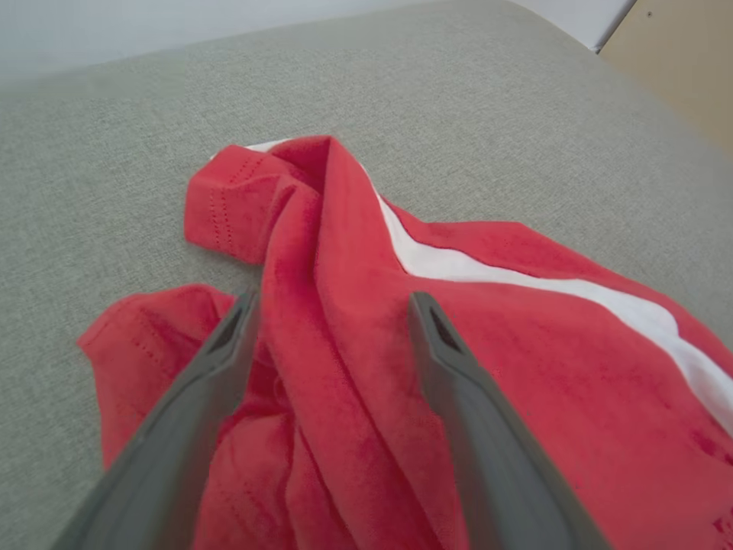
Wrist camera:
From the look of it, the garment at (529, 343) is 10.7 cm from the camera.
From the lens, the point at (380, 98) is about 25.4 cm away.
The range from the camera to the point at (127, 98) is 20.3 cm.
The image puts the tan panel at (721, 77) at a depth of 91.6 cm.
Comparing the point at (44, 333) with the point at (27, 96), the object at greater depth is the point at (27, 96).
From the viewpoint of this photo, the point at (721, 134) is 92.4 cm away.
